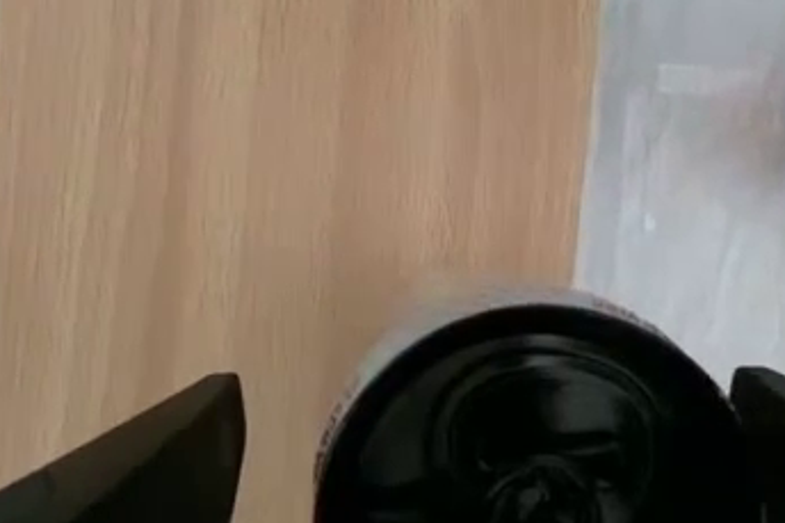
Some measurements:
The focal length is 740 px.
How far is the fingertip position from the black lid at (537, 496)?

2.1 cm

